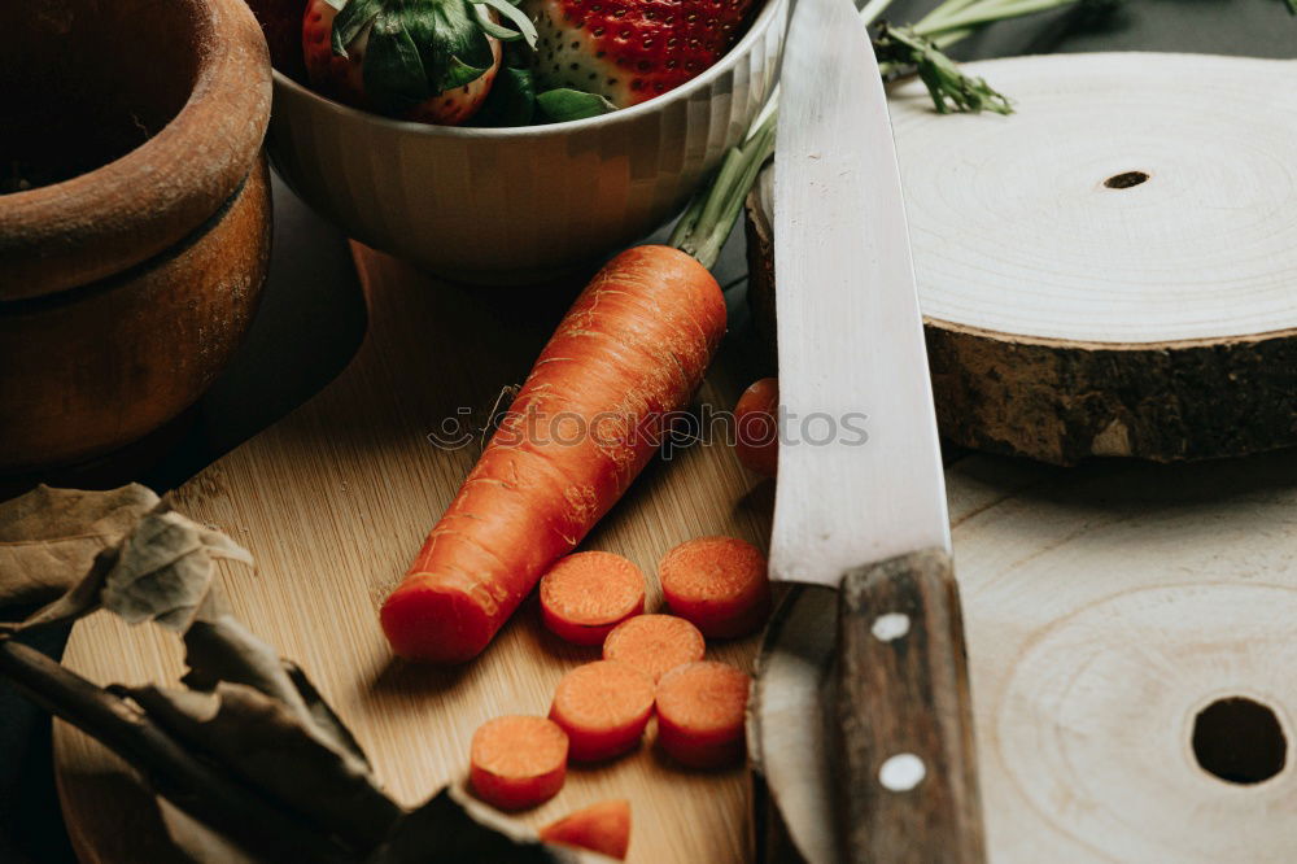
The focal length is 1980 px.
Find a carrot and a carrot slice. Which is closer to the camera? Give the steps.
Carrot: pixel (560, 449), depth ≈ 50.7 cm
Carrot slice: pixel (602, 708), depth ≈ 44.4 cm
Comparison: 44.4 < 50.7
Answer: carrot slice
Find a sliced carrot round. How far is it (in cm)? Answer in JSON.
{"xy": [717, 585], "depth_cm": 47.4}
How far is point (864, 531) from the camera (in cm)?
43.5
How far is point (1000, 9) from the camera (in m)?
0.684
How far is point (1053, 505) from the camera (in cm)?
47.4
